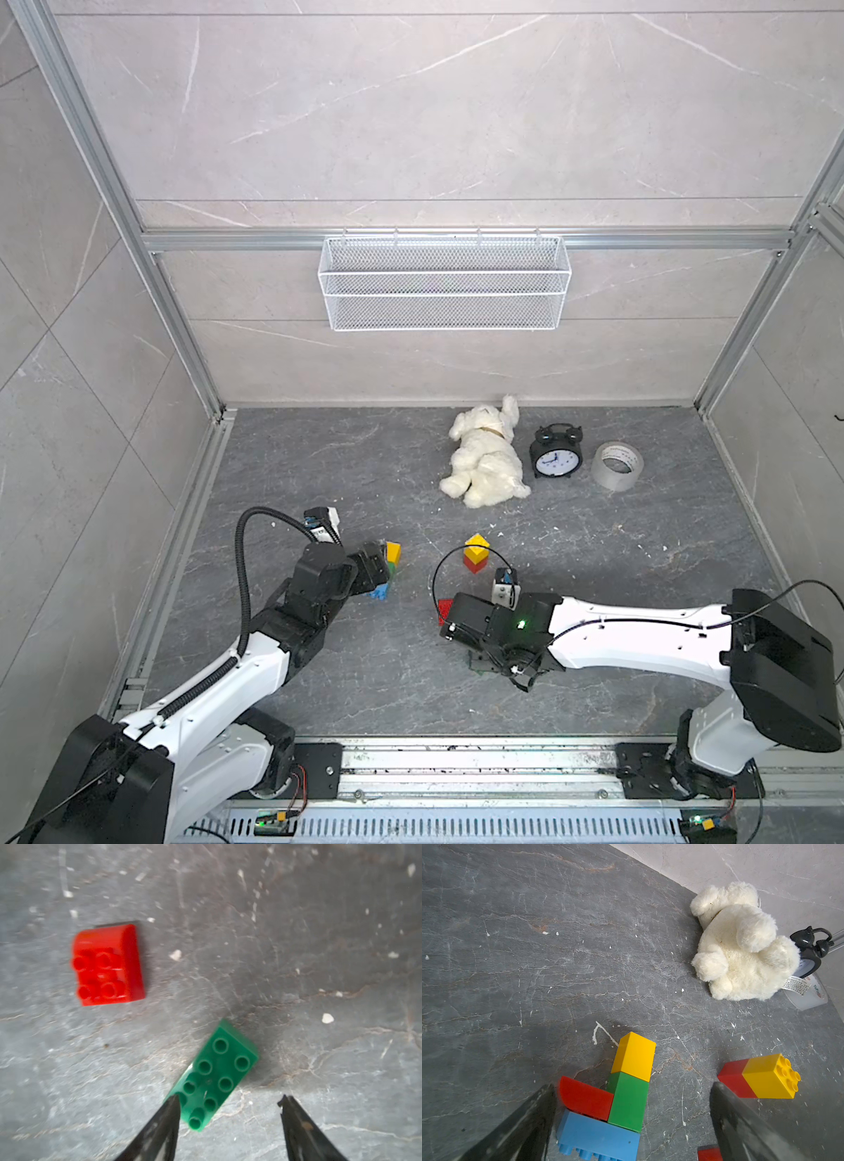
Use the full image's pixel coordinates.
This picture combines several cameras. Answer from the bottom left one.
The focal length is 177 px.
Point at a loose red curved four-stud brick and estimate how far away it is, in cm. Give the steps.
Location: (107, 965)
Edges: (101, 928), (111, 1003)
Apparent size = √((111 - 101)² + (1003 - 928)²) = 76 px
Physical size ≈ 4.5 cm
Distance = focal length × physical size / apparent size = 177 × 4.5 / 76 = 10.5 cm
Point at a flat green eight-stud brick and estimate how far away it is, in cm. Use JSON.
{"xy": [214, 1076], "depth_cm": 10.6}
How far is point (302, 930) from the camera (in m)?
0.115
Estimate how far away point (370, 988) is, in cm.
11.7
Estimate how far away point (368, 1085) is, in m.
0.125
